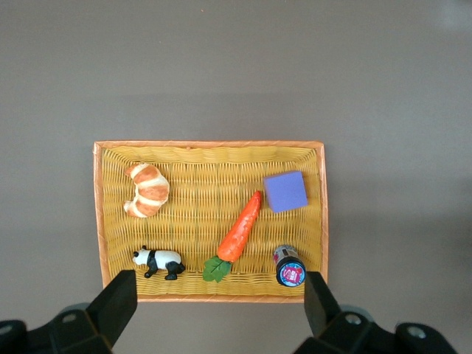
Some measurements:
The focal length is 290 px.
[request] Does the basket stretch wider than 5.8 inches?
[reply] Yes
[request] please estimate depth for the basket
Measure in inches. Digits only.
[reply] 21.6
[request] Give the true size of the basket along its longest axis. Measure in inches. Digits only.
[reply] 15.6
